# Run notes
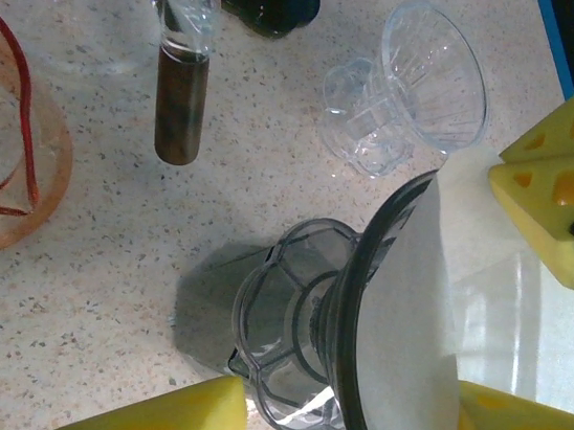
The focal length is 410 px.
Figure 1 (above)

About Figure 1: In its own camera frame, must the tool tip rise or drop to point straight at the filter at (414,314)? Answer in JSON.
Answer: {"answer": "up"}
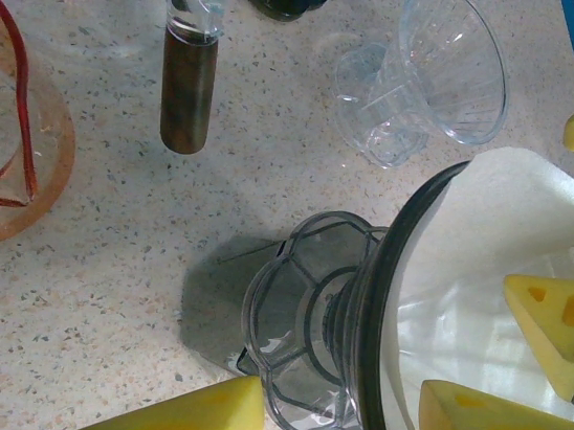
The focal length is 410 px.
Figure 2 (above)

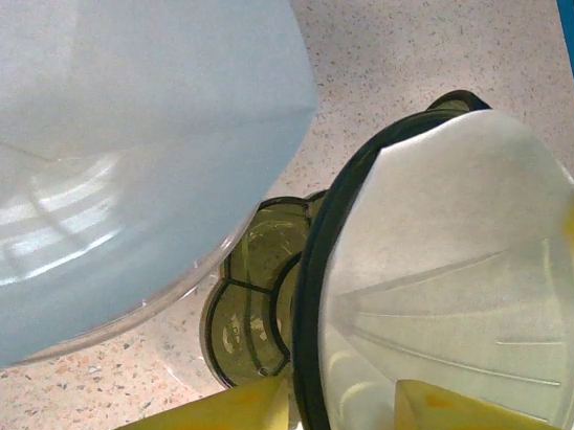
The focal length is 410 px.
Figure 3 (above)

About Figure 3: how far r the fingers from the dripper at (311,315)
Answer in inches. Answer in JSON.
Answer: {"answer_in": 1.2}
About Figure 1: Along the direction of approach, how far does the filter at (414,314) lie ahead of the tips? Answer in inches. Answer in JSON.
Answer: {"answer_in": 0.3}
